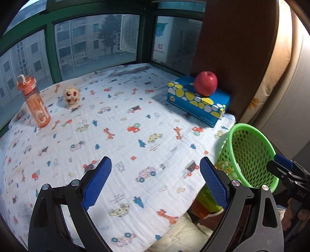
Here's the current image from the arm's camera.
> depth from camera for point [106, 72]
I need it in centimetres.
About 64.1 centimetres.
> The small toy at pixel [71, 96] — depth in centimetres?
About 38.7 centimetres.
> Estimate, in the real 3D scene, the distance from point [99, 58] to the green basket at pixel [252, 155]. I need it in centimetres.
About 96.1 centimetres.
